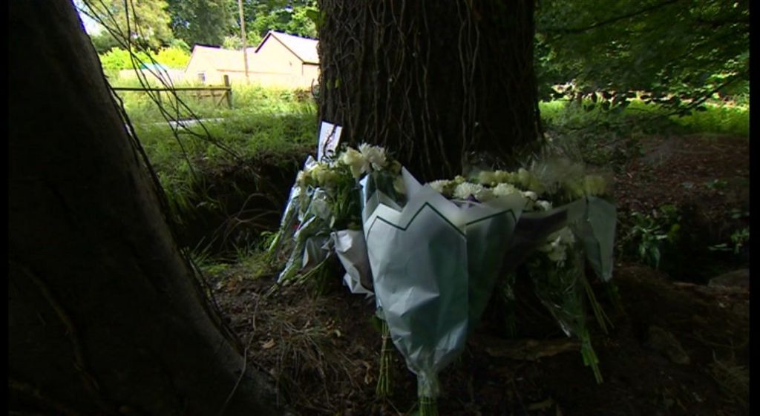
the green wrapping paper at (435, 269) depth estimate: 1.06 m.
the flower bouquet at (329, 216) camera distance: 1.43 m.
further back: the spot at (493, 80) or the spot at (34, 324): The spot at (493, 80).
dist the spot at (493, 80) to the flower bouquet at (329, 216): 0.65 m.
the spot at (324, 195) behind the spot at (140, 287) (depth): 0.51 m.
line length the green wrapping paper at (435, 269) to the spot at (140, 287): 0.58 m.
distance from the spot at (34, 324) to the spot at (324, 195): 0.76 m.
